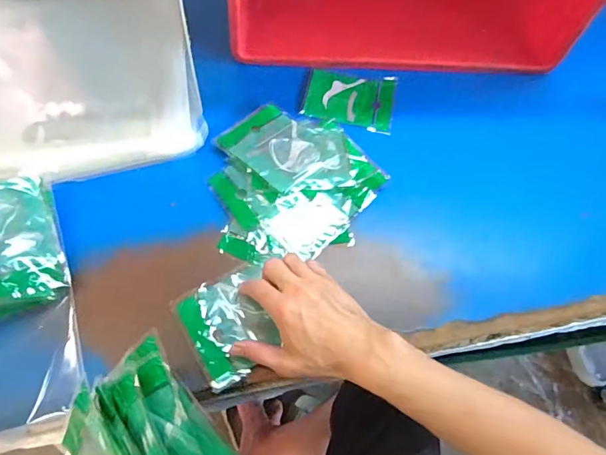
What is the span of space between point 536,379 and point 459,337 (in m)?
0.930

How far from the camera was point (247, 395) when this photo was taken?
41.7 centimetres

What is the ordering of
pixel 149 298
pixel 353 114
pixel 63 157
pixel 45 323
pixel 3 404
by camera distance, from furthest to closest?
pixel 353 114
pixel 63 157
pixel 149 298
pixel 45 323
pixel 3 404

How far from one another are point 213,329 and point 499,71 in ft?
2.056

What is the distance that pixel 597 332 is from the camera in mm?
995

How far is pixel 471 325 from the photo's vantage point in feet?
1.516

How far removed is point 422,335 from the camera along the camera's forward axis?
456mm

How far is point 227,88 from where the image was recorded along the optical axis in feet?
2.017

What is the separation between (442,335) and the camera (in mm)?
459

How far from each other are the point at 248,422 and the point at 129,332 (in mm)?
599

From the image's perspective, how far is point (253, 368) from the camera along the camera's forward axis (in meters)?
0.410

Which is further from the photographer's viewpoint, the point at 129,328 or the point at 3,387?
the point at 129,328

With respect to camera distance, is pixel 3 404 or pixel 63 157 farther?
pixel 63 157

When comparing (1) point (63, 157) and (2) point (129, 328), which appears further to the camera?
(1) point (63, 157)

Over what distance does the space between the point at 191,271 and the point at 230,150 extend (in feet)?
0.564

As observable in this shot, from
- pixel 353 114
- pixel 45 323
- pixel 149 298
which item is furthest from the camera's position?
pixel 353 114

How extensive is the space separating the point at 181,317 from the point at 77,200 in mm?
194

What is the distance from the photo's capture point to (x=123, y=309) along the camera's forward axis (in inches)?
17.93

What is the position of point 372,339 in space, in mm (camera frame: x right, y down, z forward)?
(63, 102, 367)

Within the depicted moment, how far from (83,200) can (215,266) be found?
0.574 ft

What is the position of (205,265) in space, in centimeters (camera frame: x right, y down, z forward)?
(-11.7, 4.6, 48.5)

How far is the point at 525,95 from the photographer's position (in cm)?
70.8

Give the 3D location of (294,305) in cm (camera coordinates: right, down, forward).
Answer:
(-0.8, 7.3, 38.1)
